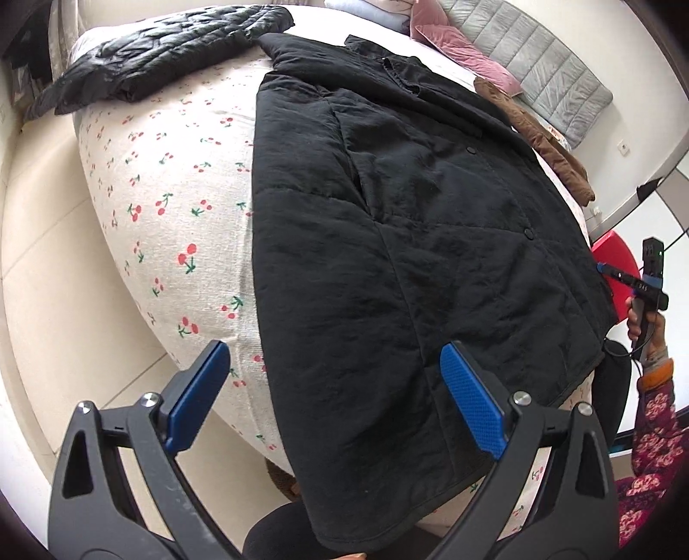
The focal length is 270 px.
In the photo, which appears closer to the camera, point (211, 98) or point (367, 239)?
point (367, 239)

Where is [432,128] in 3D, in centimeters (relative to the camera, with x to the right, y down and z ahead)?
(12.9, -19.2, 30.2)

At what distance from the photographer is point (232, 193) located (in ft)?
0.52

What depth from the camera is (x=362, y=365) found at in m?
0.11

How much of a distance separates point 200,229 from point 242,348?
0.247 ft

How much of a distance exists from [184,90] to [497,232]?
0.38 m

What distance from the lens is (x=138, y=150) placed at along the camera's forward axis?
0.528 ft

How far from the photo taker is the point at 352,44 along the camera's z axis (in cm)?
40.0

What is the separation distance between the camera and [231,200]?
6.17 inches

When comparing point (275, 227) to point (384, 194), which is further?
point (384, 194)

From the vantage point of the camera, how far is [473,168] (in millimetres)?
275

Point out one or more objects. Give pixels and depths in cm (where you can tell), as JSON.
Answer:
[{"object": "grey headboard", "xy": [550, 64]}, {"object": "large black quilted coat", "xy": [422, 241], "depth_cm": 17.6}, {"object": "cherry-print bed sheet", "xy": [172, 181], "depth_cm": 15.4}]

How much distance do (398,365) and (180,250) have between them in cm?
13.7

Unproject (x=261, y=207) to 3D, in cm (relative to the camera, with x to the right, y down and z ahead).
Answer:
(-4.2, -3.6, 14.1)

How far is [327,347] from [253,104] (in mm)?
253

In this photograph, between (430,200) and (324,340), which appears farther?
(430,200)

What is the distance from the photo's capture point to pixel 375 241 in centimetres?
15.2

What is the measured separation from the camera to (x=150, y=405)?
0.06 m
